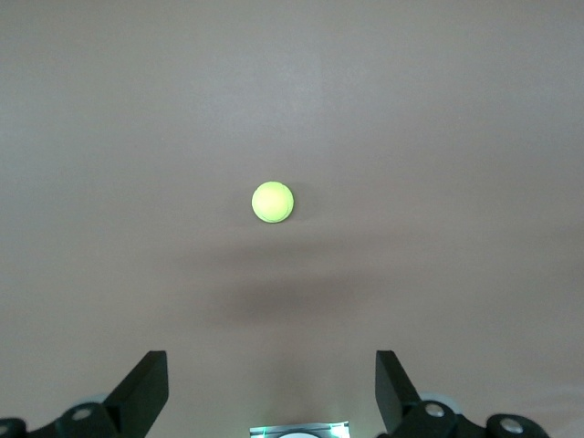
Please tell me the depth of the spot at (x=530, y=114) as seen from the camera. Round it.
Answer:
0.57m
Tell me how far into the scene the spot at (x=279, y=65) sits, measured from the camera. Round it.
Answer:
0.55m
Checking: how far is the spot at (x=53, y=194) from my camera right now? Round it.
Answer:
0.59m
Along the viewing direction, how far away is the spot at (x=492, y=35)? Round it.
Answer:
0.55m
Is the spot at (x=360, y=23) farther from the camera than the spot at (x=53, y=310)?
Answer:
No
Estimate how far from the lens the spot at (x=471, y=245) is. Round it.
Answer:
0.61m
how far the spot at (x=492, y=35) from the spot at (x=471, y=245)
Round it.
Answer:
0.34m
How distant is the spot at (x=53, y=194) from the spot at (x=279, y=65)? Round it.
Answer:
0.43m
